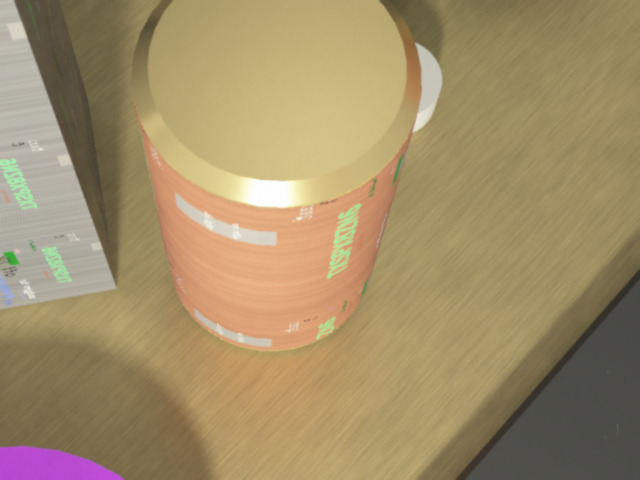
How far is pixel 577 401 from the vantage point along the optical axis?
336 millimetres

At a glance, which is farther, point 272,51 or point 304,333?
point 304,333

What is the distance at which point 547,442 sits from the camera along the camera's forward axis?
1.086 ft

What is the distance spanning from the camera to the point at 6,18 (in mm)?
207

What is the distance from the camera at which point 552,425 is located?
0.333 m

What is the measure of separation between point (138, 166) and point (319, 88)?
13.9cm

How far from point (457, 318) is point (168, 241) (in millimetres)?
104

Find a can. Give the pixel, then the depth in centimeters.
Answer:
(274, 155), 23.9 centimeters

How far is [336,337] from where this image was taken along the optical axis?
35.2 centimetres

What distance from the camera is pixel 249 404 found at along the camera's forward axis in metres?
0.342

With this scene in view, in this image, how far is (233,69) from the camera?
0.246 metres

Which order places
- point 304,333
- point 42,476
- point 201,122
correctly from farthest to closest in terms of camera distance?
point 304,333, point 42,476, point 201,122

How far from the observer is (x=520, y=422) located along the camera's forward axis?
1.092ft

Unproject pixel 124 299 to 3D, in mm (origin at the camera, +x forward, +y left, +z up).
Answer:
(353, 62, -19)

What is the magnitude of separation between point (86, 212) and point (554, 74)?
182 mm

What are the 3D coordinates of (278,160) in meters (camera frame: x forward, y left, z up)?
(0.239, 0.009, 0.017)

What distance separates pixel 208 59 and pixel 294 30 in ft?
0.068

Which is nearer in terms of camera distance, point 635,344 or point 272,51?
point 272,51
